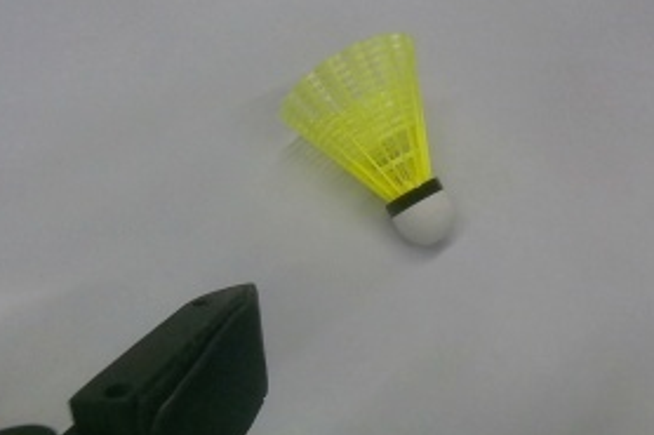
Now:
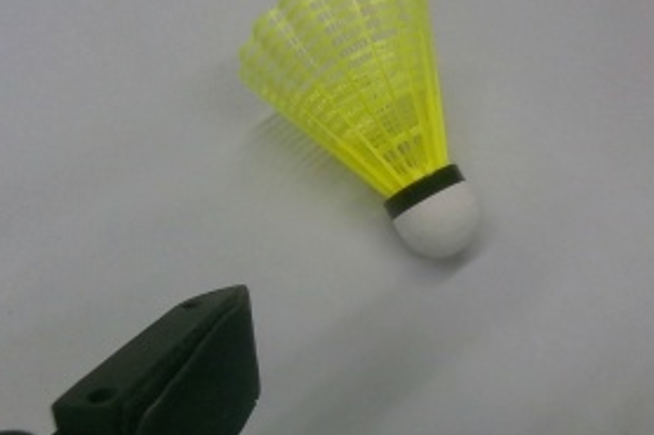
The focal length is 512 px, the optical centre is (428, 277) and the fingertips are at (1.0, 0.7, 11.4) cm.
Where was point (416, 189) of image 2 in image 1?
[409, 196]
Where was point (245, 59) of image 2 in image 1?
[287, 106]
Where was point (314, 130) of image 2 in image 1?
[333, 153]
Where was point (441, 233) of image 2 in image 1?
[427, 228]
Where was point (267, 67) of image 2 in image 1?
[302, 110]
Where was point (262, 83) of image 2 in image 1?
[298, 121]
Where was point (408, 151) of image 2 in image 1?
[402, 168]
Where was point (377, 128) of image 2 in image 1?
[381, 152]
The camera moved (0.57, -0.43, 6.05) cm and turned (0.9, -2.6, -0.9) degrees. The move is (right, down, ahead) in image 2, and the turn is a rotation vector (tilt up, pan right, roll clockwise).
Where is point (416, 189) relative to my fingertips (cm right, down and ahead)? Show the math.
Same point in image 1: (409, 196)
Lens distortion: small
Without the rotation = (409, 196) rotated by (-0.9, 2.6, 0.9) degrees = (433, 204)
Parallax in x = 433 - 416 = 17 px
Pixels from centre = 433 - 428 = 5 px
Depth = (focal length × move right - pixels from centre × move ahead) / parallax = (512 × 0.57 - 5 × 6.05) / 17 = (291.84 - 30.25) / 17 = 261.59 / 17 = 15.4 cm
Right of the camera = (x - centre x) × depth / focal length = (416 - 428) × 15.4 / 512 = -0.4 cm
Down from the camera = (y - centre y) × depth / focal length = (189 - 277) × 15.4 / 512 = -2.6 cm
Offset = (right, down, depth) - fingertips = (-0.4, -2.6, 15.4) - (1.0, 0.7, 11.4) = (-1.4, -3.3, 4.0) cm
Between the fingers? no
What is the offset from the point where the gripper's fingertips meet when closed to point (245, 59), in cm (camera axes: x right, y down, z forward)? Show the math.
Same point in image 1: (287, 106)
Lens distortion: small
Without the rotation = (287, 106) rotated by (-0.9, 2.6, 0.9) degrees = (315, 115)
Parallax in x = 315 - 245 = 70 px
Pixels from centre = 315 - 428 = -113 px
Depth = (focal length × move right - pixels from centre × move ahead) / parallax = (512 × 0.57 - (-113) × 6.05) / 70 = (291.84 - (-683.65)) / 70 = 975.49 / 70 = 13.9 cm
Right of the camera = (x - centre x) × depth / focal length = (245 - 428) × 13.9 / 512 = -5.0 cm
Down from the camera = (y - centre y) × depth / focal length = (59 - 277) × 13.9 / 512 = -5.9 cm
Offset = (right, down, depth) - fingertips = (-5.0, -5.9, 13.9) - (1.0, 0.7, 11.4) = (-6.0, -6.6, 2.5) cm
Between the fingers? no
